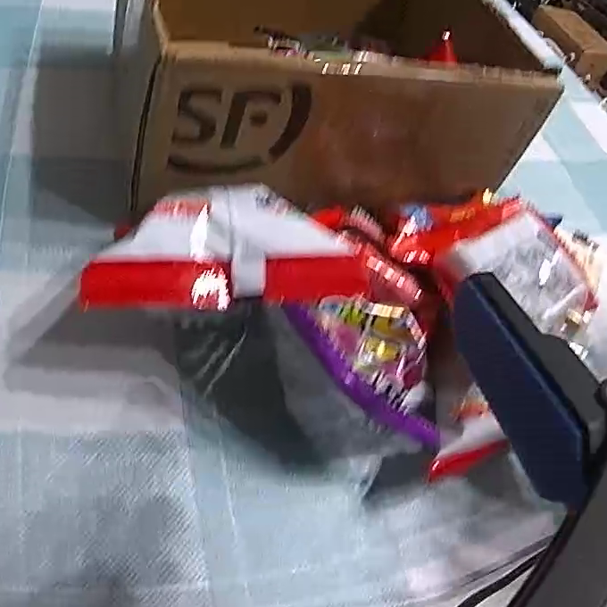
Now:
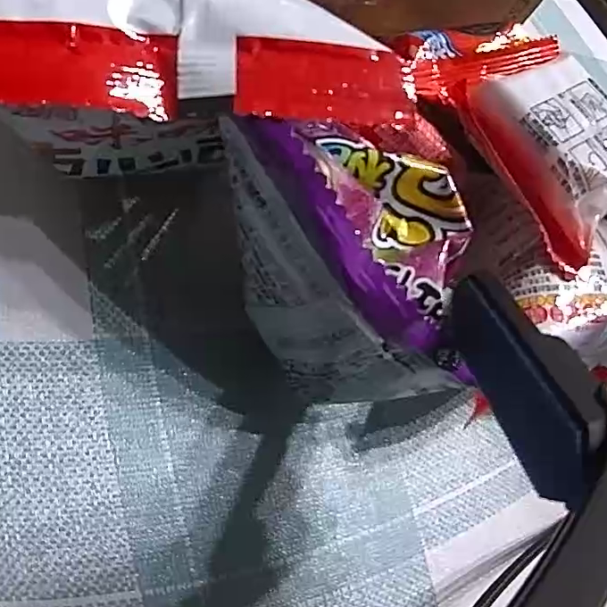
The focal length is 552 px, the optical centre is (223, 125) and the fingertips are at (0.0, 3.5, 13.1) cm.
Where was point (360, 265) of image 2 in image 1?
[344, 376]
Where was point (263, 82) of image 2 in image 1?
[282, 282]
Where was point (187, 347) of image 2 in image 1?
[246, 428]
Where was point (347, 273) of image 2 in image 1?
[338, 381]
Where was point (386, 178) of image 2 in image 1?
[365, 323]
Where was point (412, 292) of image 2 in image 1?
[380, 389]
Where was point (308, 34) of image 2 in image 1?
[309, 249]
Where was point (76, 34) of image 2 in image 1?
[175, 266]
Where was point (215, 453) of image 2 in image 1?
[261, 497]
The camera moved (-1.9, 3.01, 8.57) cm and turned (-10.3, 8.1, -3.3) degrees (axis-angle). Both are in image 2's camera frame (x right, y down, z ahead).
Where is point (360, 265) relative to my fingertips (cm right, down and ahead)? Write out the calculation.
In image 1: (344, 376)
Lens distortion: large, but it has little effect on this depth
Corrected for the turn = (344, 376) rotated by (10.3, -8.1, 3.3) degrees = (248, 265)
Parallax in x = 248 − 360 = -112 px
Pixels from centre = 248 − 223 = 25 px
Depth = (focal length × move right − pixels from centre × move ahead) ÷ parallax = (552 × (-1.9) − 25 × 8.57) ÷ (-112) = (-1048.8 − 214.25) ÷ (-112) = -1263.05 ÷ (-112) = 11.3 cm
Right of the camera ≈ 2.9 cm
Down from the camera ≈ 3.0 cm
From the fingertips = (right, down, depth) − fingertips = (2.9, 3.0, 11.3) − (0.0, 3.5, 13.1) = (2.9, -0.5, -1.8) cm
Would the fingertips close on that exact spot? maybe
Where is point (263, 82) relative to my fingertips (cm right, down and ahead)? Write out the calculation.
In image 1: (282, 282)
Lens distortion: too large to triangulate
Depth by eye ≈ 12.0 cm
Right of the camera = (x − centre x) × depth ÷ focal length = (263 − 223) × 12.0 ÷ 552 = 0.9 cm
Down from the camera = (y − centre y) × depth ÷ focal length = (82 − 125) × 12.0 ÷ 552 = -0.9 cm
From the fingertips = (right, down, depth) − fingertips = (0.9, -0.9, 12.0) − (0.0, 3.5, 13.1) = (0.9, -4.4, -1.1) cm
Would the fingertips close on that exact spot? no
